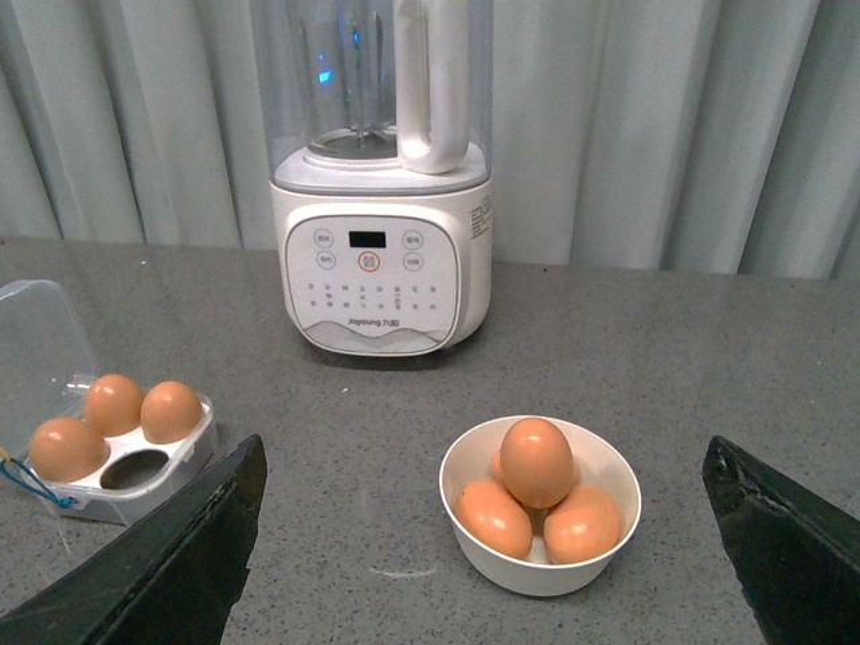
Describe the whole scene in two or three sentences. A white kitchen appliance with a clear upper section stands on a dark grey speckled surface in front of pale curtains. A round white bowl of brown eggs sits in front of it, and an open holder with more eggs is at the left. Two dark gripper fingers reach in from the lower corners.
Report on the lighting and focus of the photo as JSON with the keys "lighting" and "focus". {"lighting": "soft and fairly even", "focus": "mostly sharp"}
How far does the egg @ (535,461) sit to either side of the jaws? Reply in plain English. 5.0 centimetres to the right to line up with the egg @ (535,461).
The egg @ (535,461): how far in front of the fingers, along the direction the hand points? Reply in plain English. Estimated 14.8 centimetres.
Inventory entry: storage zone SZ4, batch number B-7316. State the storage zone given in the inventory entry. The storage zone is SZ4.
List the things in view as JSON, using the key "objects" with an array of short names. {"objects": ["white kitchen appliance with a clear upper section", "round white bowl", "brown eggs", "egg holder with a clear lid", "blue cord", "pale curtains", "grey speckled surface", "dark gripper fingers"]}
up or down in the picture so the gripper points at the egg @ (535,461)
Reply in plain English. Looks like down.
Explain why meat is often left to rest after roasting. Resting lets the meat hold on to more of its juices when it is cut.
